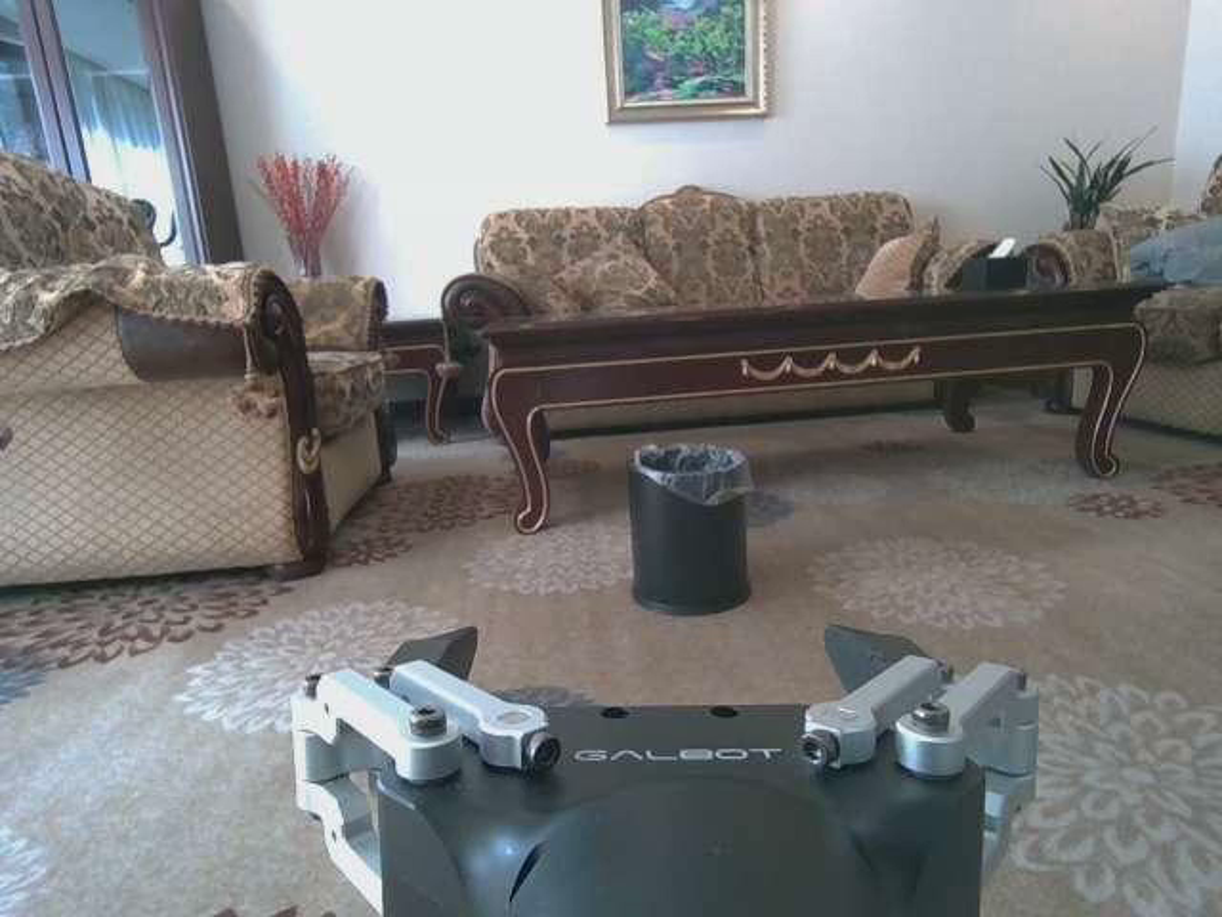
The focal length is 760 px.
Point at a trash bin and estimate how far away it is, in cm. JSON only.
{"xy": [690, 528], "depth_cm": 131.0}
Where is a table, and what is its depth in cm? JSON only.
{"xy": [820, 354], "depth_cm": 185.0}
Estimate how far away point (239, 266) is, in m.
1.42
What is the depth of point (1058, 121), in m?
3.82
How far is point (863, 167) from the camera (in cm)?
378.7
